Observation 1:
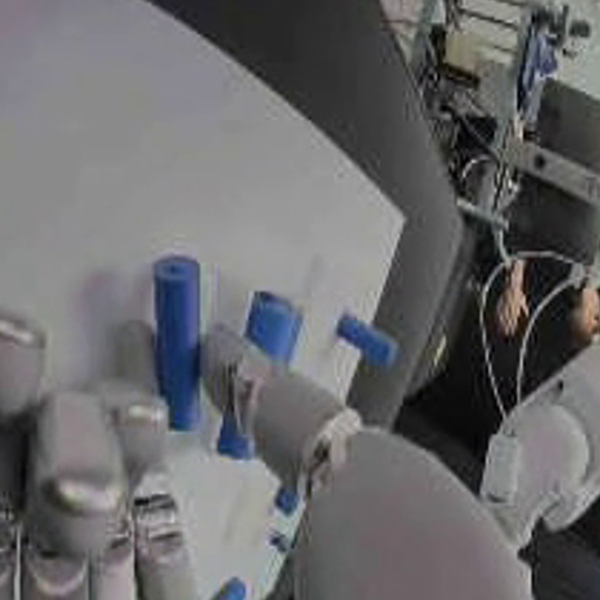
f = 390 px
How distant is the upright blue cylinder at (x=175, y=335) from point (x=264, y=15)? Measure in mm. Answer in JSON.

{"result_mm": 110}

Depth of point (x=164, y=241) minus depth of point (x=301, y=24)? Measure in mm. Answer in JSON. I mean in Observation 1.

{"result_mm": -36}

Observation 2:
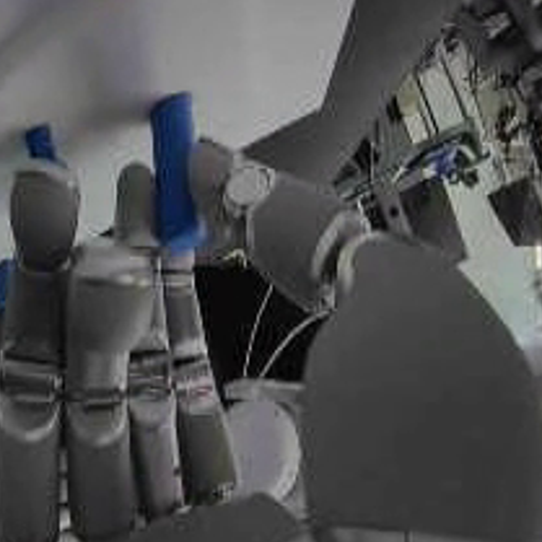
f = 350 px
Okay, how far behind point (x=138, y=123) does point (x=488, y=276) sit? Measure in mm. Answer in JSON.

{"result_mm": 2871}

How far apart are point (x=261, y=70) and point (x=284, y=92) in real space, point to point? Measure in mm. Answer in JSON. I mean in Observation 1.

{"result_mm": 18}

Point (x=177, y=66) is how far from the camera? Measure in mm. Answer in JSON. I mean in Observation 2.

{"result_mm": 110}

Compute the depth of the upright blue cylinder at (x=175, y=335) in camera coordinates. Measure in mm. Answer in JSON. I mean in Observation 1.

{"result_mm": 129}

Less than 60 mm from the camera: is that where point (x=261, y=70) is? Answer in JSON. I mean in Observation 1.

{"result": false}

